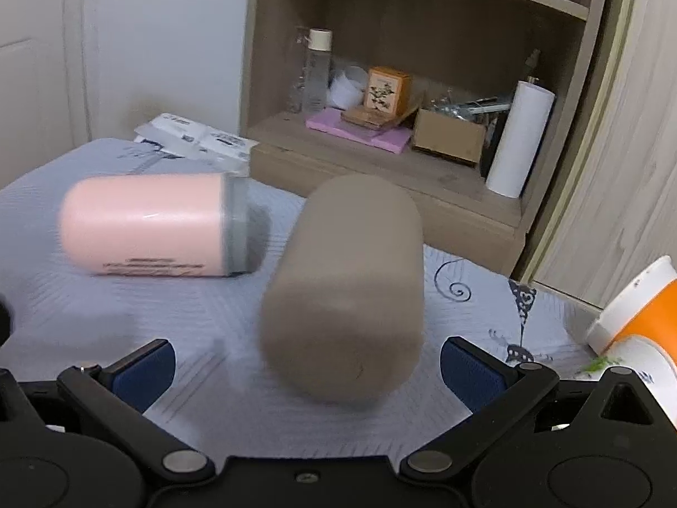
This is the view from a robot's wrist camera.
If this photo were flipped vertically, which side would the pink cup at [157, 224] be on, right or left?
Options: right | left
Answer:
left
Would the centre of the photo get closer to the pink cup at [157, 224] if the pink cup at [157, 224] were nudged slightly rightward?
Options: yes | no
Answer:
yes
